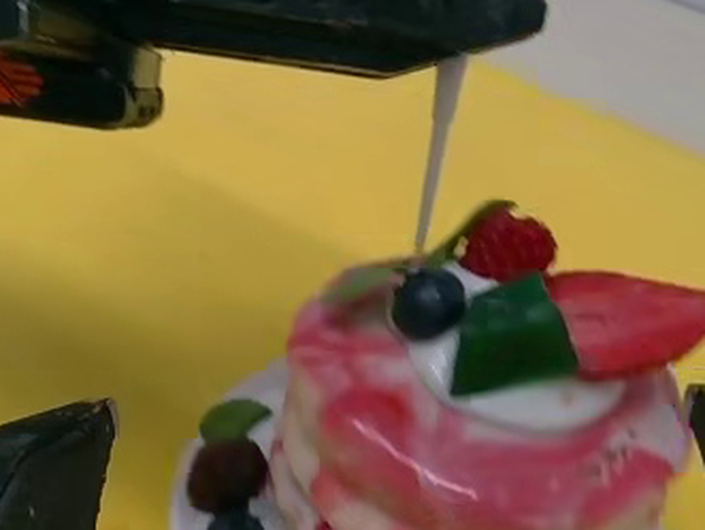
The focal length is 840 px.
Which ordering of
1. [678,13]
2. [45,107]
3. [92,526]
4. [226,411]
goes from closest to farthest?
[92,526]
[45,107]
[226,411]
[678,13]

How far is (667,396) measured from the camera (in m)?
0.167

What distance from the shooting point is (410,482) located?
5.84 inches

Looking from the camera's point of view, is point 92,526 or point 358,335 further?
point 358,335

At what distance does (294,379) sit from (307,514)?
29 millimetres

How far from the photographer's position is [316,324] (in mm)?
175

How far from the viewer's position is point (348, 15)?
0.487 ft

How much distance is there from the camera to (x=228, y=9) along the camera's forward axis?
0.146 meters

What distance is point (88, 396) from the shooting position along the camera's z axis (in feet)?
0.755

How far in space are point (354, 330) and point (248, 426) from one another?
0.058 meters

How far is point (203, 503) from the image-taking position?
19.3 cm

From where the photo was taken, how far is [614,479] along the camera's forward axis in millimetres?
150

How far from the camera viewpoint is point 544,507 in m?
0.145

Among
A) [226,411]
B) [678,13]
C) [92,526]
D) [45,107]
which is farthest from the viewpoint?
[678,13]

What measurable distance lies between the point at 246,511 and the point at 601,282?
95mm

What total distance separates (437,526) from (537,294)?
46 mm

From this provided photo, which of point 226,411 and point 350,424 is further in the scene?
point 226,411

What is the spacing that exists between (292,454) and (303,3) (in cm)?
8.8

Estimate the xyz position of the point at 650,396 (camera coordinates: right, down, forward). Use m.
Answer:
(0.059, 0.026, 0.165)

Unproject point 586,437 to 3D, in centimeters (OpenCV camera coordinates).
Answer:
(4.3, 3.2, 15.2)

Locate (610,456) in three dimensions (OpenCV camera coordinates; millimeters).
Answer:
(47, 35, 151)
